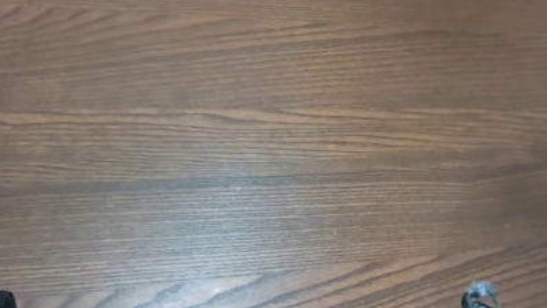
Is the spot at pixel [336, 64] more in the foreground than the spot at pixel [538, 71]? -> yes
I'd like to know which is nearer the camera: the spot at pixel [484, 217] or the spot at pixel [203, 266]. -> spot at pixel [203, 266]
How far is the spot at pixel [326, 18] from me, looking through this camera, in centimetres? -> 53.7
